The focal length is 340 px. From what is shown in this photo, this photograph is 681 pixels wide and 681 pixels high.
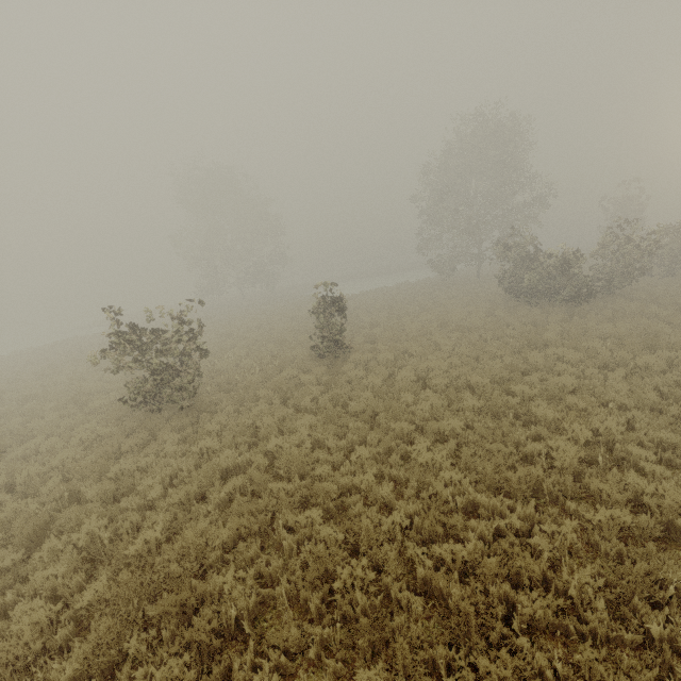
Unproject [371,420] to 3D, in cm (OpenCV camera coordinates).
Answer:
(91, 234, 992)

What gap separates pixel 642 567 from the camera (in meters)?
4.14

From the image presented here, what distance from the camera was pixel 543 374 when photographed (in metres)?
10.8

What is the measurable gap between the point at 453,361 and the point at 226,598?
984 cm

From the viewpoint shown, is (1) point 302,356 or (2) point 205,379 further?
(1) point 302,356

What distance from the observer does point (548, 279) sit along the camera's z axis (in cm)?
1852

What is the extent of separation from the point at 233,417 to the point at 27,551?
542cm

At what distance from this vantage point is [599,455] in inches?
255

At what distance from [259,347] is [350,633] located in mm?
16186

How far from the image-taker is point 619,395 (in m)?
8.63

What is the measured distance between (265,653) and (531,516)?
14.3ft

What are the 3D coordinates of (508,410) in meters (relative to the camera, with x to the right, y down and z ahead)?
(4.31, 1.79, 8.77)

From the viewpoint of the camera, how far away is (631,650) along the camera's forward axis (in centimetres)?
384

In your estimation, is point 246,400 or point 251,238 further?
point 251,238

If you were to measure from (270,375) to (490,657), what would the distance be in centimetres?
1147

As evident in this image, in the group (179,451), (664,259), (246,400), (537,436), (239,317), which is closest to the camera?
(537,436)

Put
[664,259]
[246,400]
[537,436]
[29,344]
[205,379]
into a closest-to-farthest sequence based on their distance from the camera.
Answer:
[537,436] → [246,400] → [205,379] → [664,259] → [29,344]

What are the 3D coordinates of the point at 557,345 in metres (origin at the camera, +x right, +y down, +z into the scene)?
(8.16, 0.18, 12.84)

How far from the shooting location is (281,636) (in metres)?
4.53

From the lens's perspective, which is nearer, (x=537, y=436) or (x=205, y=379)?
(x=537, y=436)
